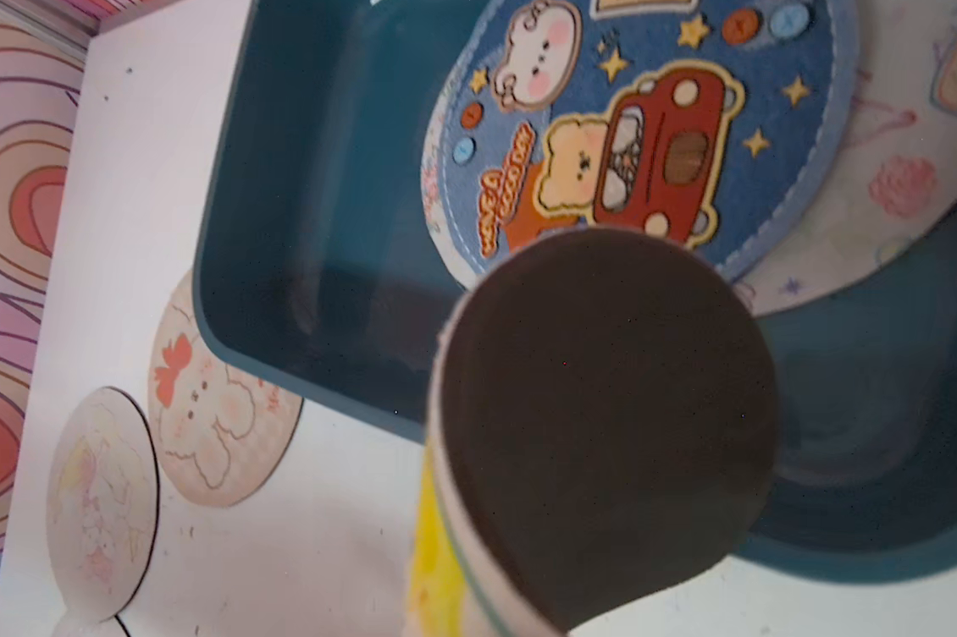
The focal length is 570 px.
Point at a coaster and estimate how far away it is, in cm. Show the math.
Pixel: (647, 95)
Edge pixels: (451, 74), (855, 65)
Size in the image = √((855 - 451)² + (74 - 65)²) = 404 px
True size ≈ 17.9 cm
Depth = focal length · true size / size in the image = 570 · 17.9 / 404 = 25.3 cm
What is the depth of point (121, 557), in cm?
45.3
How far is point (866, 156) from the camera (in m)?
0.211
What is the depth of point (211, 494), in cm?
40.3
